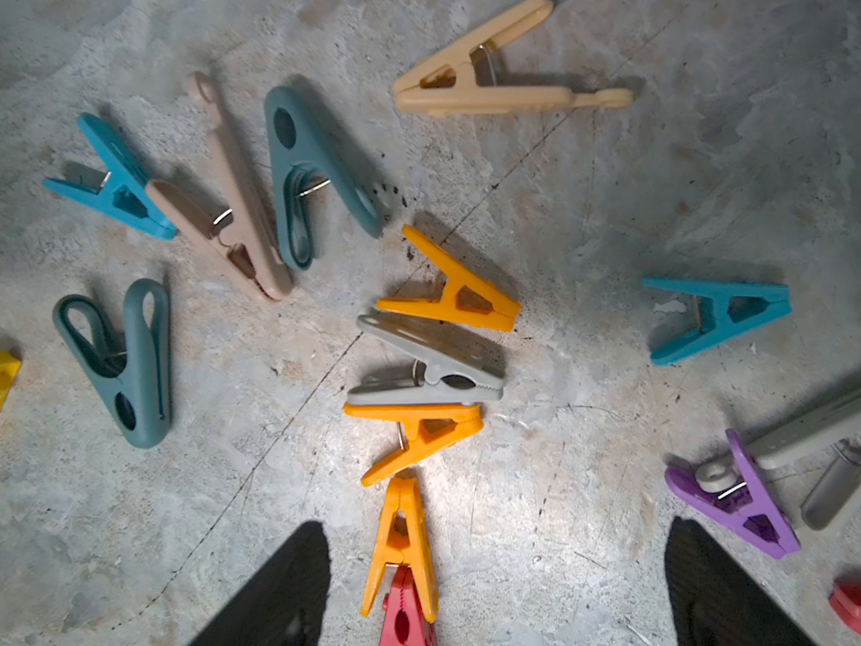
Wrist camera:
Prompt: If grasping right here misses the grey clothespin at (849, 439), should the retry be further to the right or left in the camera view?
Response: Right.

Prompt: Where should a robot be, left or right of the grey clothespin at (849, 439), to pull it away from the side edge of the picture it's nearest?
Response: Left.

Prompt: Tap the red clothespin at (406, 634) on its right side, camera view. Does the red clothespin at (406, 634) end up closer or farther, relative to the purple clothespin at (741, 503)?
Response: Farther.

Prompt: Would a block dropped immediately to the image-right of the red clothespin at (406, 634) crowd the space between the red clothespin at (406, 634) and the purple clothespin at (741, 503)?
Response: Yes.

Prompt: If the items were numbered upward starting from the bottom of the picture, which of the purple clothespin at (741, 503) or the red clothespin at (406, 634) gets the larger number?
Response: The purple clothespin.

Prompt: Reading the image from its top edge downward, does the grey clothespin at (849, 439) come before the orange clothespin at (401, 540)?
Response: Yes.

